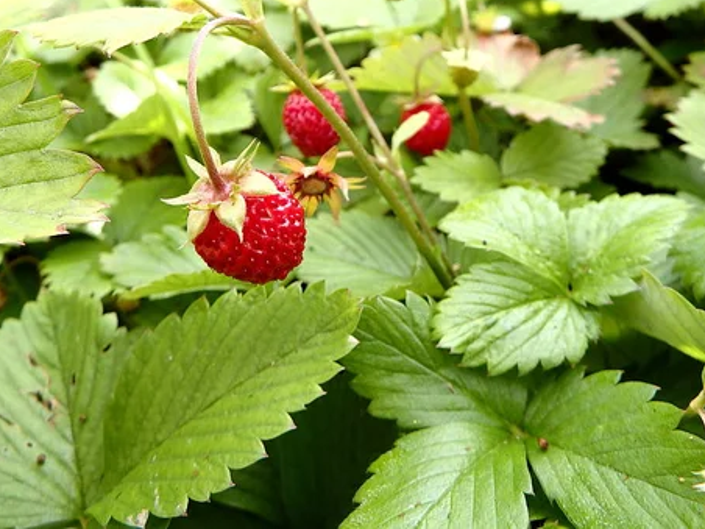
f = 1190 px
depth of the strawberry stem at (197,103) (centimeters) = 13
